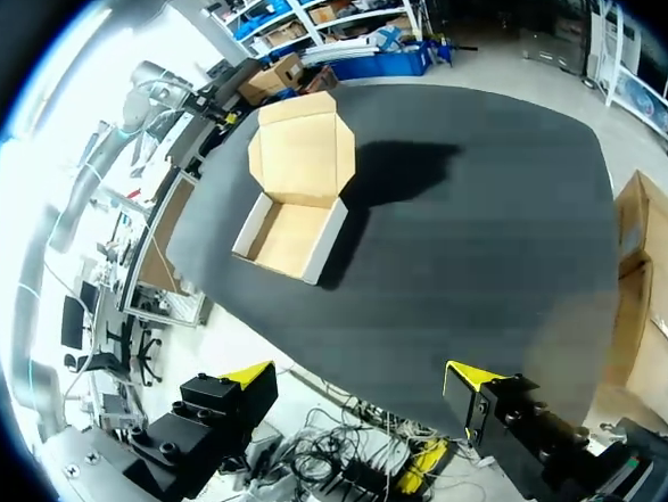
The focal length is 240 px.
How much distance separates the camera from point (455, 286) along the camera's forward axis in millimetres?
295

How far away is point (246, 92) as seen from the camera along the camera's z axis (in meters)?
1.812

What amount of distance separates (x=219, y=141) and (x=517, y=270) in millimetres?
2489

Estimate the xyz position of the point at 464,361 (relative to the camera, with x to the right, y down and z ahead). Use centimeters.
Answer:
(16.7, 14.0, 25.1)

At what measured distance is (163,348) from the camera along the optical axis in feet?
6.050

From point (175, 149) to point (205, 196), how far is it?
1404 mm

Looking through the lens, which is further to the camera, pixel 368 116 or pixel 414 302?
pixel 368 116

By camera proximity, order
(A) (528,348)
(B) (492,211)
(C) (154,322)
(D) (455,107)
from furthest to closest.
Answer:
(C) (154,322)
(D) (455,107)
(B) (492,211)
(A) (528,348)

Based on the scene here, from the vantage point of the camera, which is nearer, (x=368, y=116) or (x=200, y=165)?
(x=368, y=116)

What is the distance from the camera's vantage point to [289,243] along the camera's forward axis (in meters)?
0.453

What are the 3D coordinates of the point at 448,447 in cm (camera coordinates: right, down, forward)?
(46.8, 82.3, 66.4)

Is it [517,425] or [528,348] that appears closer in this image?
[517,425]

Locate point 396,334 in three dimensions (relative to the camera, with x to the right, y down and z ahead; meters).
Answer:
(0.085, 0.113, 0.306)

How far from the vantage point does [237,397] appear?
0.071 metres

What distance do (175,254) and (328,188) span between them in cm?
60.3

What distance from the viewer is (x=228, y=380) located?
7.6cm

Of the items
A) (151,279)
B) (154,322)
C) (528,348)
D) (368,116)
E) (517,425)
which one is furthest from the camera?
(154,322)

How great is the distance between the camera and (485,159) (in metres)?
0.346

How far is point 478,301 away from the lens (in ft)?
0.897

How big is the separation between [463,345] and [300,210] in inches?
14.85

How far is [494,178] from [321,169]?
296 millimetres

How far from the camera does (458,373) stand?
0.281ft

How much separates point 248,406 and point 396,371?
260 millimetres
